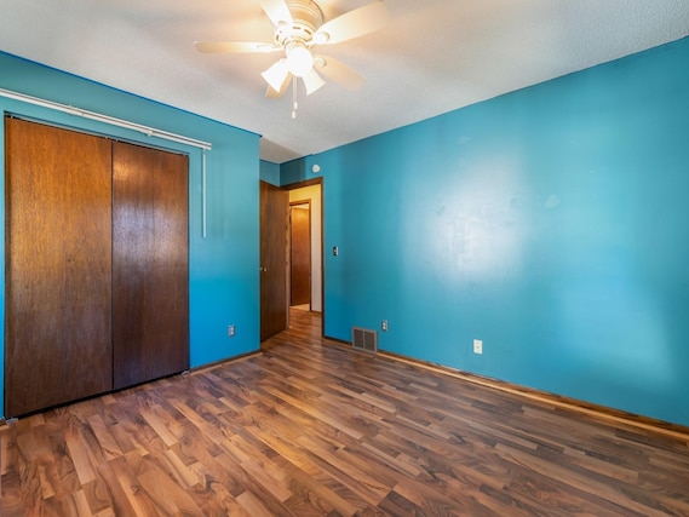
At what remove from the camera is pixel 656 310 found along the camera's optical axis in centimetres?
218

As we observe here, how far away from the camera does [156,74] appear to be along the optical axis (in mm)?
2223

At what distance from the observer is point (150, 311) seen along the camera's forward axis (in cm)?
266

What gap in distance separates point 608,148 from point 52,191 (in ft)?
13.5

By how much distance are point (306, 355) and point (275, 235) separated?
1822 mm

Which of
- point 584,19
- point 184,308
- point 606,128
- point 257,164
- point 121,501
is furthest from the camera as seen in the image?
point 257,164

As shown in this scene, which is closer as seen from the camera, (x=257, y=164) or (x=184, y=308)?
(x=184, y=308)

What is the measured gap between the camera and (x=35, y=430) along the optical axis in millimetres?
1916

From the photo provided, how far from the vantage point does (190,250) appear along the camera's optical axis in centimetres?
294

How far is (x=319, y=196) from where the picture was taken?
573 cm

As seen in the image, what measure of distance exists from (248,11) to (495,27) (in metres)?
1.46

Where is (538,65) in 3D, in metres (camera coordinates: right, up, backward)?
(1.41, 1.41, -2.31)

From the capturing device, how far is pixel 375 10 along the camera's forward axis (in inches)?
53.1

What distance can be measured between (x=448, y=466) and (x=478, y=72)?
2686 mm

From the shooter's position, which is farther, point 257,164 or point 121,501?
point 257,164

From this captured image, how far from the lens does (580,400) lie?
2.42m

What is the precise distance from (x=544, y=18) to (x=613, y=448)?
2.59 meters

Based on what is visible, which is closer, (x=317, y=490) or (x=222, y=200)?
(x=317, y=490)

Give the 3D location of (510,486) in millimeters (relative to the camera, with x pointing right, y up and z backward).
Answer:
(842, -1167, -1602)

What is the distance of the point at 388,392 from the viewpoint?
2611mm

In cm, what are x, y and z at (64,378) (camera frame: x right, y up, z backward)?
(-216, -92, -221)

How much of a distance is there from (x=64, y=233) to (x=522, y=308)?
3.74 metres

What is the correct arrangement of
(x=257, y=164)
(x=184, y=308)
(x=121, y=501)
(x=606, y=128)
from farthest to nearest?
(x=257, y=164), (x=184, y=308), (x=606, y=128), (x=121, y=501)
